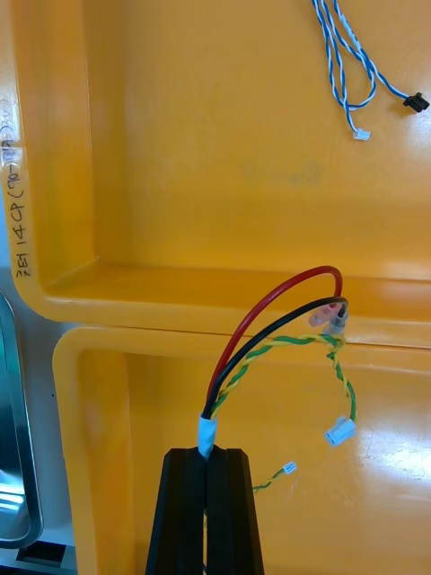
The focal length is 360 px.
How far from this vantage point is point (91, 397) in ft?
0.75

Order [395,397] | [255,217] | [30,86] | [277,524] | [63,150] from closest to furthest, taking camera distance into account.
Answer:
[30,86], [63,150], [255,217], [395,397], [277,524]

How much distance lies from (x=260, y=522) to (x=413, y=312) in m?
0.23

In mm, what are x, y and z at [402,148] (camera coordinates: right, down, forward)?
(117, -83, 210)

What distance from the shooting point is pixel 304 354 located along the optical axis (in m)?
0.19

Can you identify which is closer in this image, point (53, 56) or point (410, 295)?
point (53, 56)

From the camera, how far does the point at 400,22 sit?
0.19 m

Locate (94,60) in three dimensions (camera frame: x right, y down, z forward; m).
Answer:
(-0.071, -0.142, 0.219)

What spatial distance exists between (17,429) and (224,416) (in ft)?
0.54

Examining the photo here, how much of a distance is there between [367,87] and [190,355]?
184 mm

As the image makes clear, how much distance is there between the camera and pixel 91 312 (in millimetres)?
195

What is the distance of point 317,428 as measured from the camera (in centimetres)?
27.2

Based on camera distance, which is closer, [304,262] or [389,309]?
[389,309]

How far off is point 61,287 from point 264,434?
0.19 meters

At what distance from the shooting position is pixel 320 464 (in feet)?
0.92

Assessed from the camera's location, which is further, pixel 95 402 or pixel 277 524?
pixel 277 524

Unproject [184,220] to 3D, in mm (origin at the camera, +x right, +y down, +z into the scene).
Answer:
(-16, -45, 240)

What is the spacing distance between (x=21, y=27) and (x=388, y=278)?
24.7 centimetres

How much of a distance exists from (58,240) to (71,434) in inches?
4.77

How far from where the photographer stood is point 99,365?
236 millimetres

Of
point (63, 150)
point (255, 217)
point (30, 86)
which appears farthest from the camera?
point (255, 217)

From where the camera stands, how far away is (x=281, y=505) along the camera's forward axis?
0.30 metres

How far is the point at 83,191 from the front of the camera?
23.3 cm
